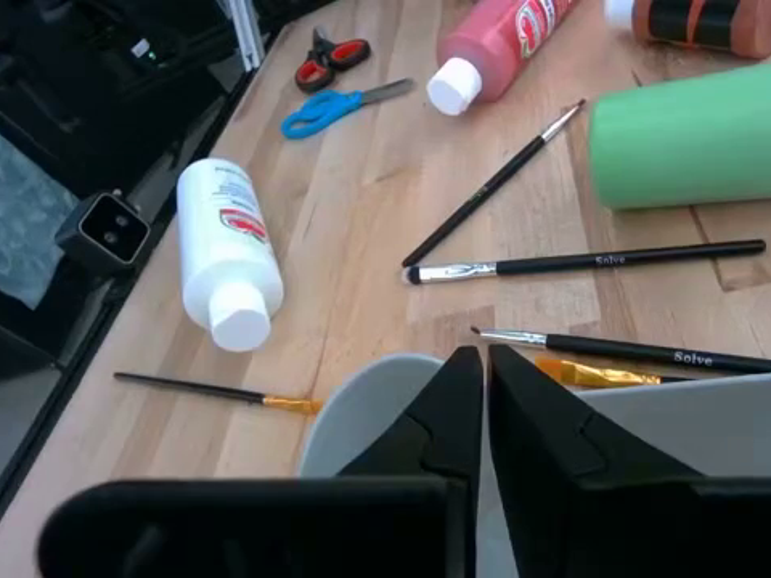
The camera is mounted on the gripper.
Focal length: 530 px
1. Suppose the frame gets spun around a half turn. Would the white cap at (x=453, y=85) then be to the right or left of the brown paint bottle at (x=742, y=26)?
right
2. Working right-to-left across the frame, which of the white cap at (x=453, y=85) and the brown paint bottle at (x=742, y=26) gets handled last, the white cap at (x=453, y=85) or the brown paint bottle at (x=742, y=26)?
the white cap
